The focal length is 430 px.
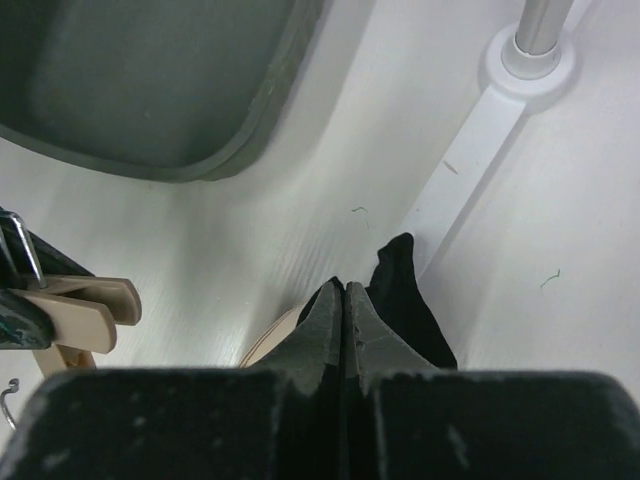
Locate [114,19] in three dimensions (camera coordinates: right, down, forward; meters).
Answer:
(-0.174, -0.188, 0.378)

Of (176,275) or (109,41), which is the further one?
(109,41)

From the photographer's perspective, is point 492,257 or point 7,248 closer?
point 7,248

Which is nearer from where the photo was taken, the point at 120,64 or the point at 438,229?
the point at 438,229

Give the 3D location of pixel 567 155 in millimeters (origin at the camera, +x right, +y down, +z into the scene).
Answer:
(167, -57, 280)

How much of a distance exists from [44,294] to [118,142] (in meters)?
0.222

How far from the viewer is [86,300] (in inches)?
6.78

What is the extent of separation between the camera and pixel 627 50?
28.2cm

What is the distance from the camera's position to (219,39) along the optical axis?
35.3 cm

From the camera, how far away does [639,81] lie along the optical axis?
0.277 meters

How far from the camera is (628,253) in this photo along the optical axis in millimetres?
262

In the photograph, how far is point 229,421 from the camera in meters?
0.032

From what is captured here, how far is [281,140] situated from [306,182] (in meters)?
0.039

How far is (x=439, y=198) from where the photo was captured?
27.7cm

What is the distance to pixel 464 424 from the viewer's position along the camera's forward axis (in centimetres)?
3.1

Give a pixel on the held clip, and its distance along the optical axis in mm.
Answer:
(76,306), 159 mm

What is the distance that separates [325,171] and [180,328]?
0.157 metres

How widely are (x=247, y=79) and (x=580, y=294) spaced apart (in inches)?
11.20
